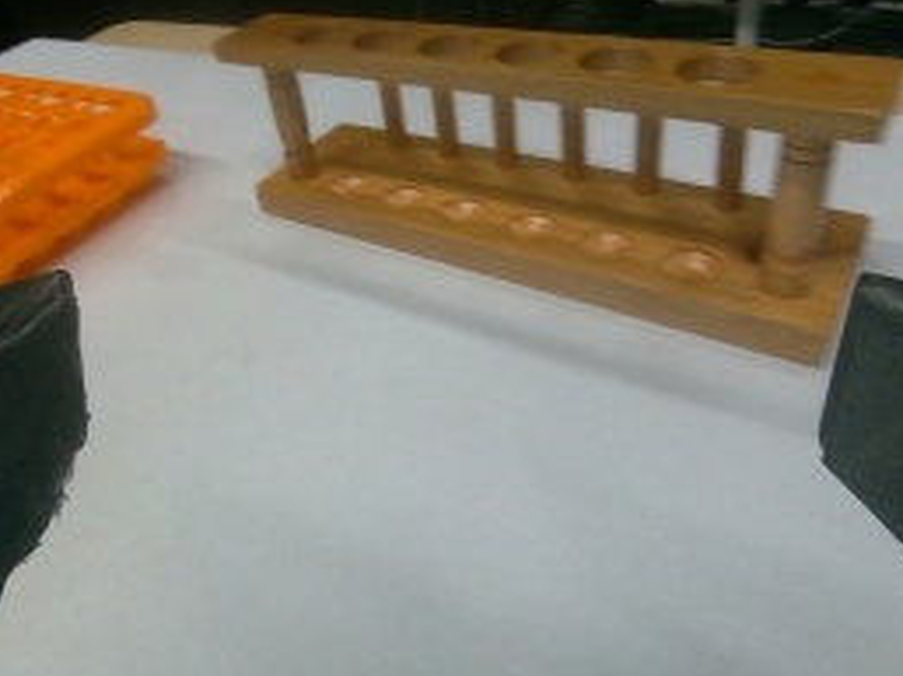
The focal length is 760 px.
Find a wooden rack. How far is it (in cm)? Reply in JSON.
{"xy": [715, 260], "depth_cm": 25.9}
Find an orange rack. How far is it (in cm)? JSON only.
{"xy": [50, 155], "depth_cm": 34.4}
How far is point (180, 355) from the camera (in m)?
0.291
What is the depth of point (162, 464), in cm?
24.8
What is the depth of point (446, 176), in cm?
33.4
